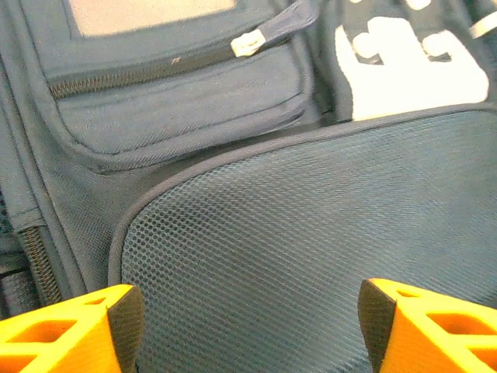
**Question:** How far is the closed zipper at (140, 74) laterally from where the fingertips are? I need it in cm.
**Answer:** 4.8cm to the left

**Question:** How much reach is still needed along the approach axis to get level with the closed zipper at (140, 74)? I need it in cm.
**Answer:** 7.3cm

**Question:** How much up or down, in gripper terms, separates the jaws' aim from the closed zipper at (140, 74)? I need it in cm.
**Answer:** 5.7cm up

